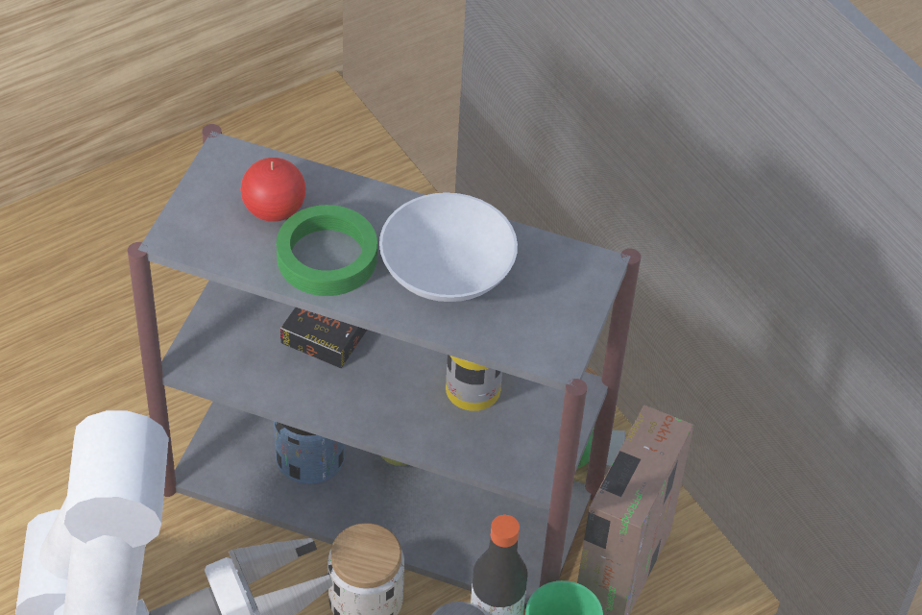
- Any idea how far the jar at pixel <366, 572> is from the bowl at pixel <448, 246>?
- about 40cm
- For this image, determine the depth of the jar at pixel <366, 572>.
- about 228cm
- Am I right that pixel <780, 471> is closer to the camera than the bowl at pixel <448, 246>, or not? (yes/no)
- no
